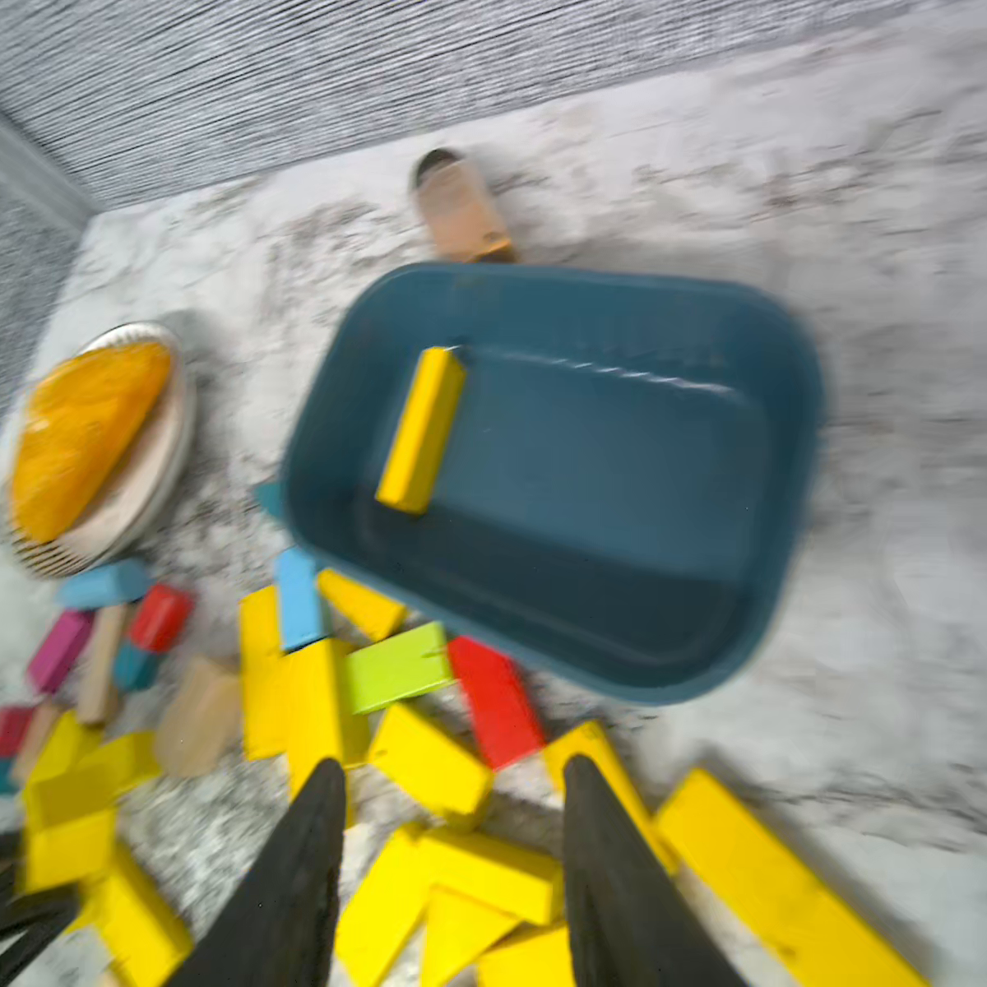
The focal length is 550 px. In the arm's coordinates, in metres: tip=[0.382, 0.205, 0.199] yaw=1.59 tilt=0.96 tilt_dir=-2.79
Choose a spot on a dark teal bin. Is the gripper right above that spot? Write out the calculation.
Dark teal bin: pixel (601, 539)
Going straight down, the gripper lands at: (628, 766)
Error right in the picture ≈ 0.000 m
Error up in the picture ≈ 0.097 m
Picture right, in the arm's axes = (cos(yaw), sin(yaw)) = (cos(1.59), sin(1.59)) = (-0.019, 1.000)
Picture up, in the arm's axes = (-sin(yaw), cos(yaw)) = (-1.000, -0.019)
Move = error right × picture right + error up × picture up = 0.000 × (-0.019, 1.000) + 0.097 × (-1.000, -0.019) = (-0.097, -0.002) m
New position = tip + move = (0.382, 0.205) + (-0.097, -0.002) = (0.285, 0.203) m
Distance to move = √((-0.097)² + (-0.002)²) = 0.097 m
Lined up (within 0.02 m)? 0.097 ≥ 0.02, so no
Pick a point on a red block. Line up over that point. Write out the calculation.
Red block: pixel (169, 604)
Going straight down, the gripper lands at: (628, 766)
Error right in the picture ≈ -0.288 m
Error up in the picture ≈ 0.088 m
Picture right, in the arm's axes = (cos(yaw), sin(yaw)) = (cos(1.59), sin(1.59)) = (-0.019, 1.000)
Picture up, in the arm's axes = (-sin(yaw), cos(yaw)) = (-1.000, -0.019)
Move = error right × picture right + error up × picture up = -0.288 × (-0.019, 1.000) + 0.088 × (-1.000, -0.019) = (-0.083, -0.290) m
New position = tip + move = (0.382, 0.205) + (-0.083, -0.290) = (0.299, -0.085) m
Distance to move = √((-0.083)² + (-0.290)²) = 0.302 m
Lined up before the move (within 0.02 m)? 0.302 ≥ 0.02, so no
